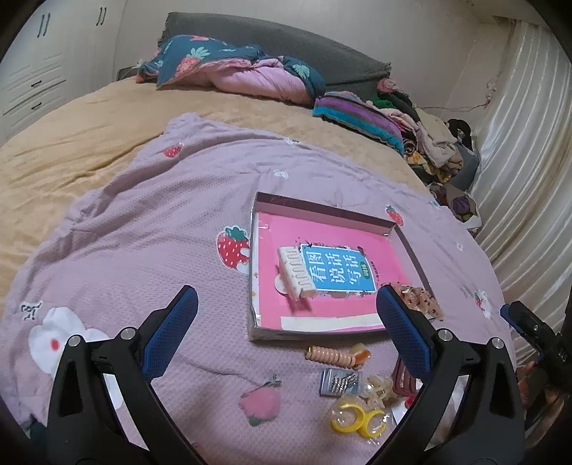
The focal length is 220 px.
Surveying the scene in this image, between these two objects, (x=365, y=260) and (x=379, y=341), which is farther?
(x=365, y=260)

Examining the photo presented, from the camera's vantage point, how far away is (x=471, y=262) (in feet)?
1.632

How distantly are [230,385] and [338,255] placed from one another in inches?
10.05

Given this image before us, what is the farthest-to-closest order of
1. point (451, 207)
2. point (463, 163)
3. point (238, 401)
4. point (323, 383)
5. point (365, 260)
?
point (463, 163) → point (451, 207) → point (365, 260) → point (323, 383) → point (238, 401)

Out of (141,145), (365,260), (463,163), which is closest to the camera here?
(365,260)

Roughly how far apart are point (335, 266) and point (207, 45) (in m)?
1.290

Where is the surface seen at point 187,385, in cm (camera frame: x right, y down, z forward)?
(-9.6, 15.4, 16.0)

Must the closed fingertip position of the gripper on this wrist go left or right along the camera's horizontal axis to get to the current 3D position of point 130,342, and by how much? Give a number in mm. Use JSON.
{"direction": "left", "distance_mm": 55}

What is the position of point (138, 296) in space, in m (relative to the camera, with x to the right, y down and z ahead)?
(-0.170, 0.079, 0.206)

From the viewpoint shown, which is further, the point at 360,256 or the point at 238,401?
the point at 360,256

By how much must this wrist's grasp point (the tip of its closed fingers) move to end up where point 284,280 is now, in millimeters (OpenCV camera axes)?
(-1, 32, 144)

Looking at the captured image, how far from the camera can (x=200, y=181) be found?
1.198ft

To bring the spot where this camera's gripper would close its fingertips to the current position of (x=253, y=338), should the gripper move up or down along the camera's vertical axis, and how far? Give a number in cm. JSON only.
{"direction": "down", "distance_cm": 8.4}

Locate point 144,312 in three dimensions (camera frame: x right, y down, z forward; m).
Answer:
(-0.156, 0.094, 0.194)

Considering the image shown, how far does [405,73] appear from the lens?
157.9 cm

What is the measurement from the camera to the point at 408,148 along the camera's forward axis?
4.841 feet

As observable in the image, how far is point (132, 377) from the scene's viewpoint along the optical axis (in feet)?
0.137

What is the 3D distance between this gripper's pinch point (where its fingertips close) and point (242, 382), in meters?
0.141

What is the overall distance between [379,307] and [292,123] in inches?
34.91

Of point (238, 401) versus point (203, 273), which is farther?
point (203, 273)

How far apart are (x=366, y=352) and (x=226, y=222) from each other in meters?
0.271

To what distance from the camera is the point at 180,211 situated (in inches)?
12.32

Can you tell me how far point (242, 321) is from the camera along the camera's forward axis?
0.763ft

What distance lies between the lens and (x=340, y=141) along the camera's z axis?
2.884ft

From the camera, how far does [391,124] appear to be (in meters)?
1.133

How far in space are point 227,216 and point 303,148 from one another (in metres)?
0.395

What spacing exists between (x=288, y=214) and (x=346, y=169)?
1.100 feet
